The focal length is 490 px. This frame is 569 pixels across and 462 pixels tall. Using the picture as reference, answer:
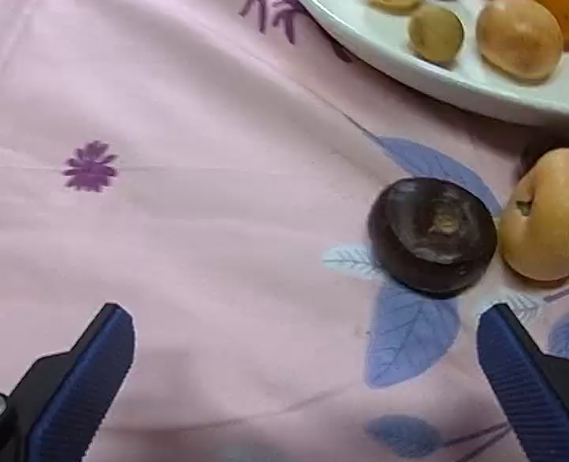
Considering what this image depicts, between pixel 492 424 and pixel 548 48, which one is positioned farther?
pixel 548 48

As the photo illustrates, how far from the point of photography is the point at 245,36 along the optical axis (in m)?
0.240

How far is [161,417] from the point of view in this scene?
0.138 metres

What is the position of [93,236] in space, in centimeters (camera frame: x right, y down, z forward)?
(-7.3, 0.3, 17.8)

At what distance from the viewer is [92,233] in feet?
0.584

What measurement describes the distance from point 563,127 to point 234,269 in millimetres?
145

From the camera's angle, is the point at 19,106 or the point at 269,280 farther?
the point at 19,106

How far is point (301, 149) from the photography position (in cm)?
19.8

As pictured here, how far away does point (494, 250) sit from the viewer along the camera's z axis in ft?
0.497

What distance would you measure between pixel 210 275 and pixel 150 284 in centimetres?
2.1

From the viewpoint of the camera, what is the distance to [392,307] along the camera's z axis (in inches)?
6.20

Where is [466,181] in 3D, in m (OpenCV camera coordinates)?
(0.073, -0.019, 0.185)

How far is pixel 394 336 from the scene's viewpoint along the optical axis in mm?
152

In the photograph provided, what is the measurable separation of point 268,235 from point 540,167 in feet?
0.319

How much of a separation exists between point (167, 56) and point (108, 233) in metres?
0.108

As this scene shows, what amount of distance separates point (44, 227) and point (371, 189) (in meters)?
0.131

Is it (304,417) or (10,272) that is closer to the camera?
(304,417)

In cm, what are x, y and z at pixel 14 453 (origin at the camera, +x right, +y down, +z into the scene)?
(-4.5, 3.9, 6.7)

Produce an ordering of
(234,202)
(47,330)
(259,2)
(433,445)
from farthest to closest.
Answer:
1. (259,2)
2. (234,202)
3. (47,330)
4. (433,445)

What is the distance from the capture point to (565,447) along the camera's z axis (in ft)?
0.224

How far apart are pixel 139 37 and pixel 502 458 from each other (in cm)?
25.9

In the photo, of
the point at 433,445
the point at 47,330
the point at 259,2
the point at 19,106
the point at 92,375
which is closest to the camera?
the point at 92,375

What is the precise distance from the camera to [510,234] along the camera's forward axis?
151mm
